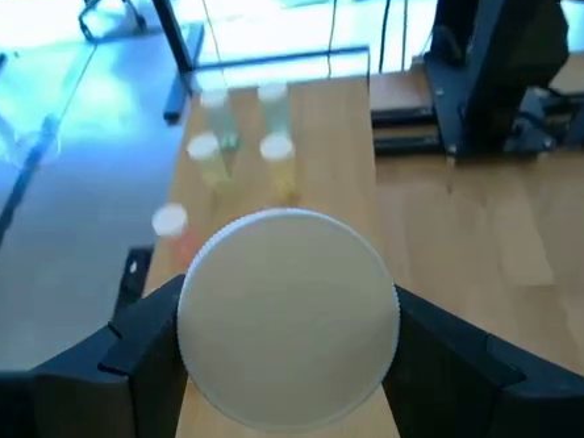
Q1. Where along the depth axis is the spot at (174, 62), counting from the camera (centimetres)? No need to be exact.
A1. 223

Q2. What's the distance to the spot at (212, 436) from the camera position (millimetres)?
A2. 279

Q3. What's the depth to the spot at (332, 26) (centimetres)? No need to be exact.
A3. 202

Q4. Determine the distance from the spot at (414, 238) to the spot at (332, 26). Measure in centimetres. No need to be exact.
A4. 177

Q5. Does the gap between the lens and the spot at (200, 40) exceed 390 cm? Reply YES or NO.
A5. NO

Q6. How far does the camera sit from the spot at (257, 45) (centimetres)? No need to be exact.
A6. 211

